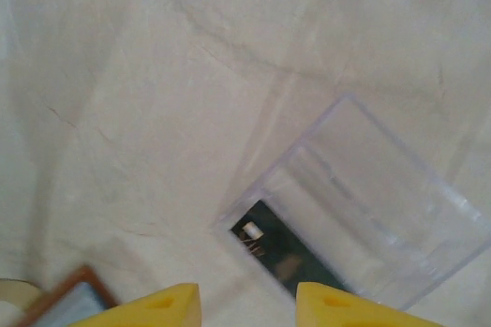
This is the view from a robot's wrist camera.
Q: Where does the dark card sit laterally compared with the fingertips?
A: right by 2.2 centimetres
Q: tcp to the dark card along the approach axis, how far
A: about 11.9 centimetres
